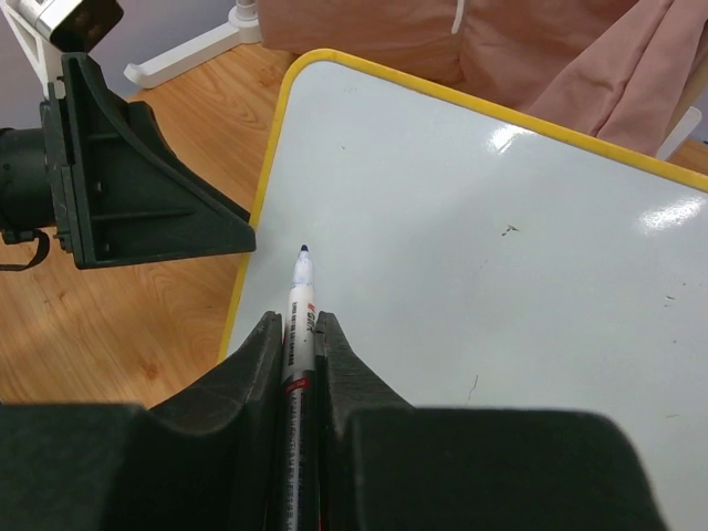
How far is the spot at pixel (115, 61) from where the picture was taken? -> ~58.5 centimeters.
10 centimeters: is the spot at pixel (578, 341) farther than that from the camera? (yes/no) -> Yes.
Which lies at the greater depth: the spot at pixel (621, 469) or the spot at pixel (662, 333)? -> The spot at pixel (662, 333).
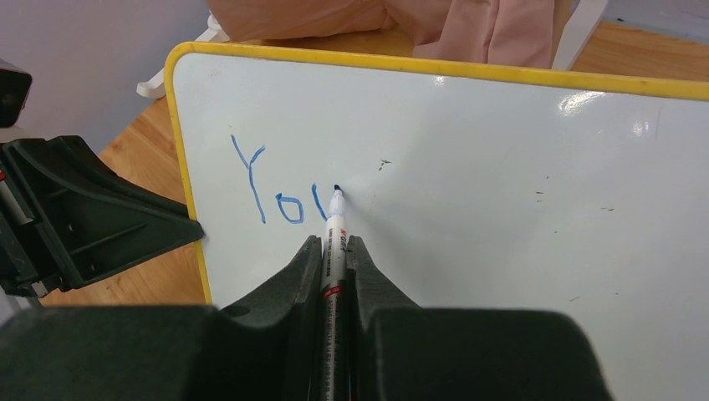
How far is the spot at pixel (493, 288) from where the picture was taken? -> ~18.4 centimeters.
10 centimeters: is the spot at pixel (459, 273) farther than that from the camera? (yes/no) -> Yes.
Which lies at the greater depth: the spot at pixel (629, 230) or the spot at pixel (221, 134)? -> The spot at pixel (221, 134).
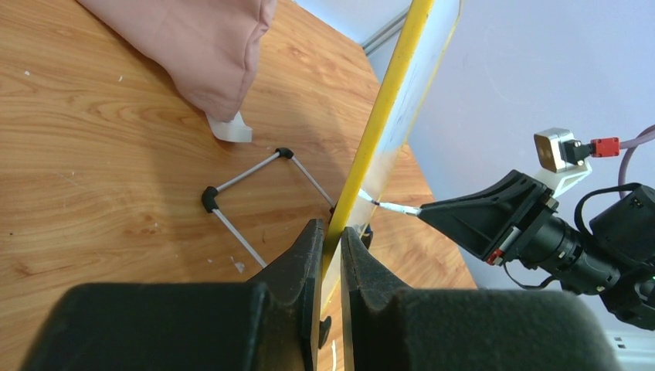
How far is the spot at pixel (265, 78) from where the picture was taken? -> ~46.6 centimeters.
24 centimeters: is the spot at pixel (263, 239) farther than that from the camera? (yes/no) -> Yes.
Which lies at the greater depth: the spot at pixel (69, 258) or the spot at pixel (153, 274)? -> The spot at pixel (153, 274).
